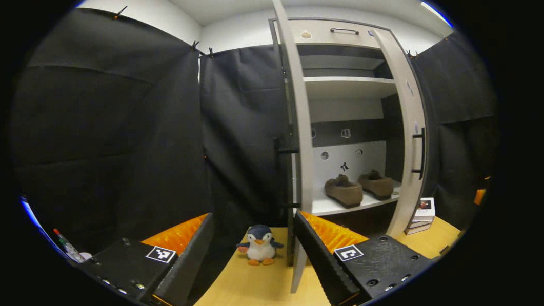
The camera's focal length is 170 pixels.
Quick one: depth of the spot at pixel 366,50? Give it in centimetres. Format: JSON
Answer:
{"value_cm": 40.9}
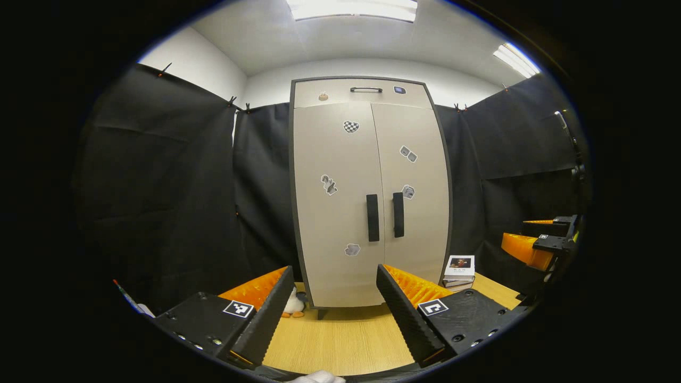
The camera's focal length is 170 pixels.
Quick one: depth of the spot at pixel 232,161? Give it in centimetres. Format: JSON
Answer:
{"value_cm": 105.2}
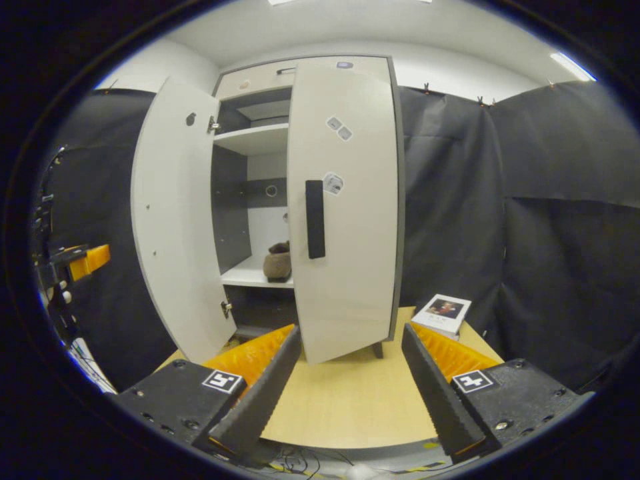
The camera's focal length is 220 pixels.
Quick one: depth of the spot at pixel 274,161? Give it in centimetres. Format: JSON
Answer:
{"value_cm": 74.6}
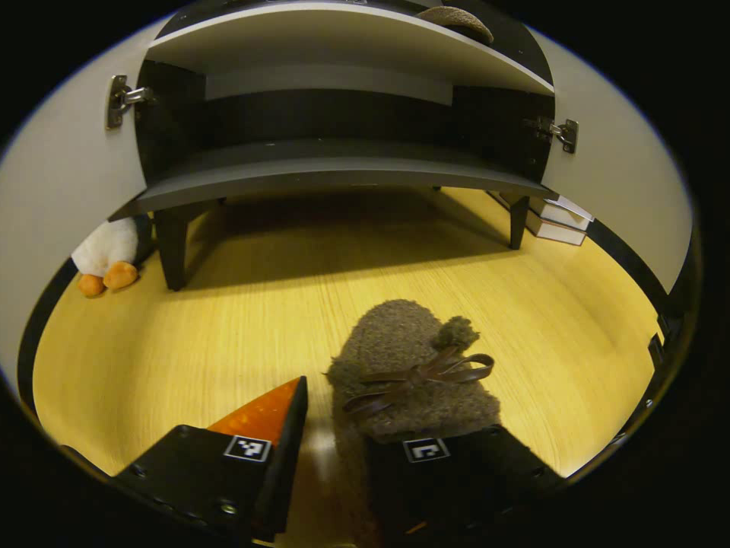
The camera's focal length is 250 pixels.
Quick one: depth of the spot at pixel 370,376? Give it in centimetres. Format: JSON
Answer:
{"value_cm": 12.5}
